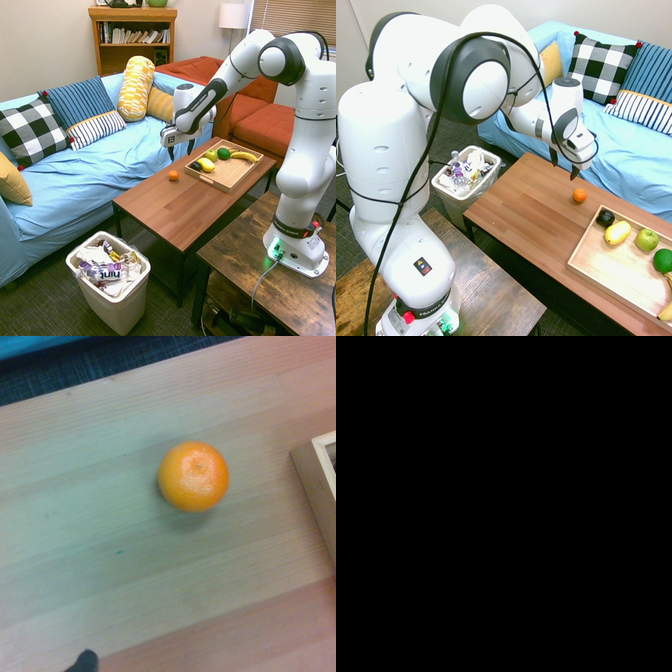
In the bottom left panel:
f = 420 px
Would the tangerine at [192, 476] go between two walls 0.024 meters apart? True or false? false
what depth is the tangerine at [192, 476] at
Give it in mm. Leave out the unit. 302
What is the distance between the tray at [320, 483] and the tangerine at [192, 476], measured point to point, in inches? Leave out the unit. 3.8
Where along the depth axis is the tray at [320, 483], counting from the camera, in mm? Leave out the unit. 317
